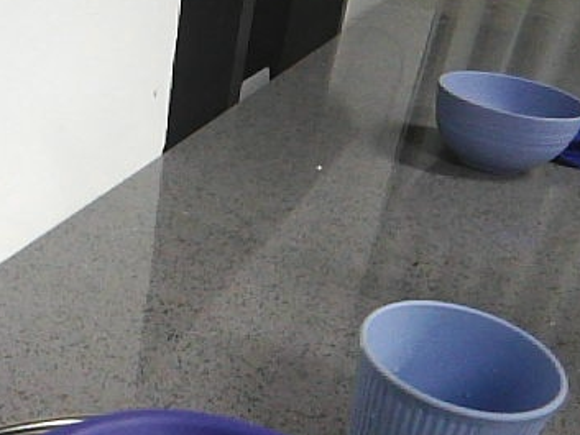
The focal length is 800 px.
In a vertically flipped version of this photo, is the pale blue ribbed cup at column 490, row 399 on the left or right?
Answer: right
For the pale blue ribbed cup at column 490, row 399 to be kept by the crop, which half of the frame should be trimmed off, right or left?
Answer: left
